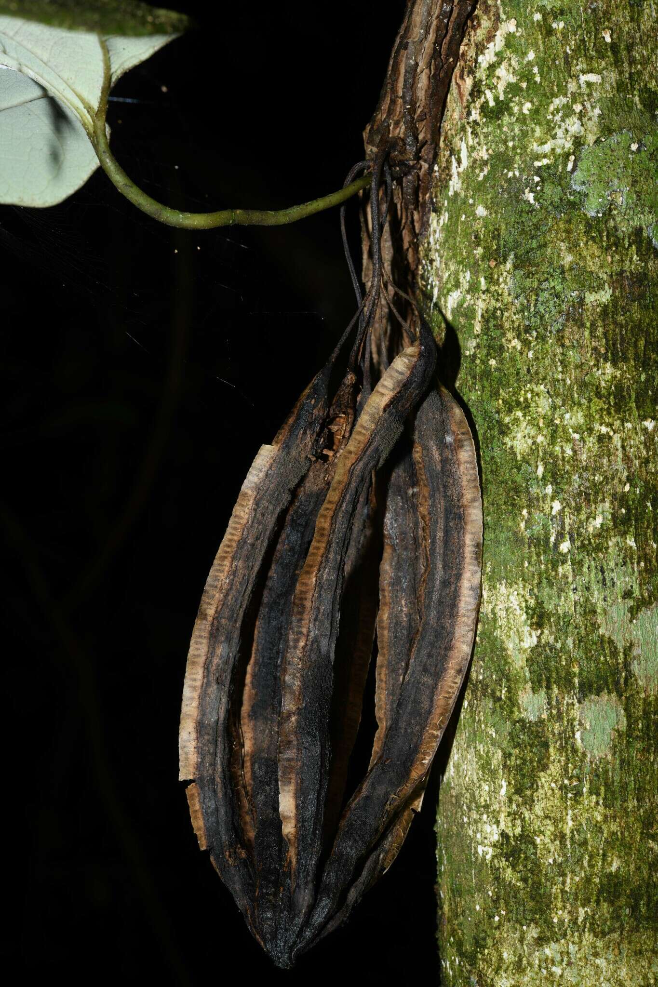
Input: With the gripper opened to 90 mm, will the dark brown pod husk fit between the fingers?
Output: yes
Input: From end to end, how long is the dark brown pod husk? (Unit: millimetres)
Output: I make the dark brown pod husk about 133 mm.
